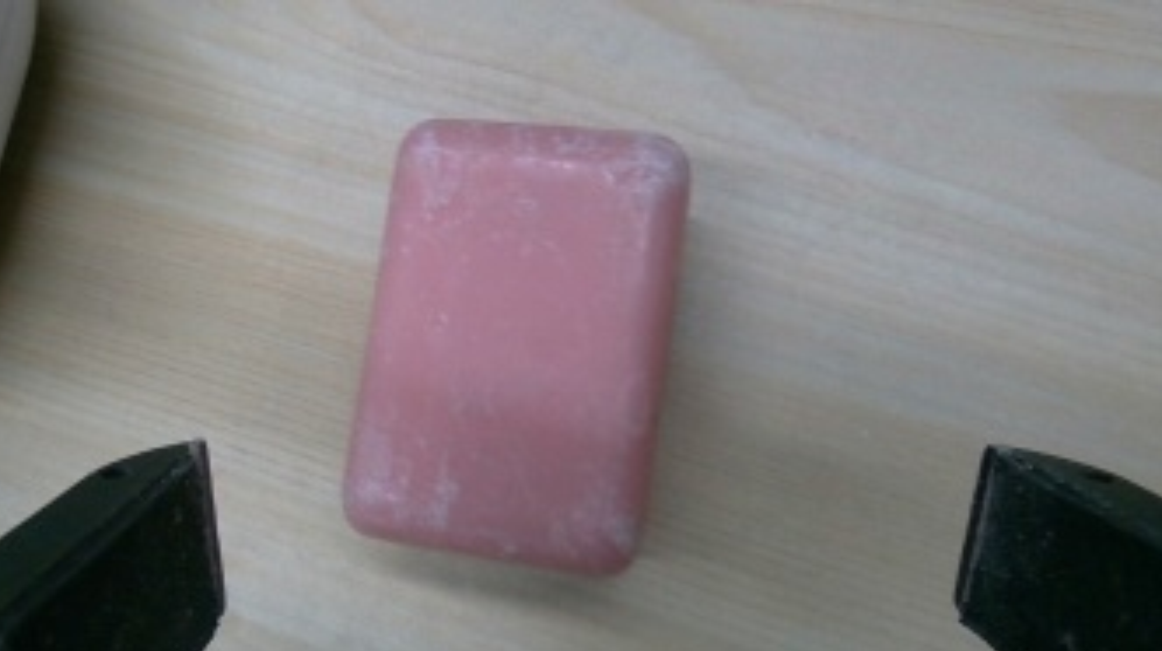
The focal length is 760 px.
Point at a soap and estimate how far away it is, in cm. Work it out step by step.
Location: (519, 344)
Edges: (485, 554), (551, 129)
Span in pixels = sqrt((551 - 485)^2 + (554 - 129)^2) = 430 px
Actual span: about 7.5 cm
Depth = focal length * actual span / span in pixels = 760 * 7.5 / 430 = 13.3 cm
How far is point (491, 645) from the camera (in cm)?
15.9
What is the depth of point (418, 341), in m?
0.13
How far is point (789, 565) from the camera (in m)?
0.15
